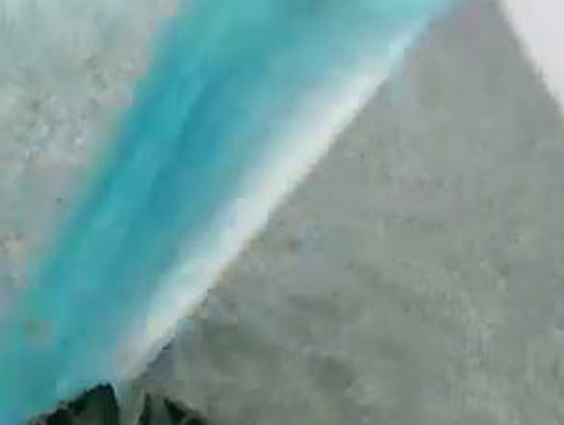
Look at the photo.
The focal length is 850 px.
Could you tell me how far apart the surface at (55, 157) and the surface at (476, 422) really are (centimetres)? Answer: 20.6
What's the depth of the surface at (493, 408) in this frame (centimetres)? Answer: 37.4
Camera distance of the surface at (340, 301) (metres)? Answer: 0.359
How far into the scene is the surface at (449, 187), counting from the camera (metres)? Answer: 0.421
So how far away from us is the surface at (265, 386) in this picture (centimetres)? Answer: 32.4
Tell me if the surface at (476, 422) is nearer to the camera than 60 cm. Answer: yes
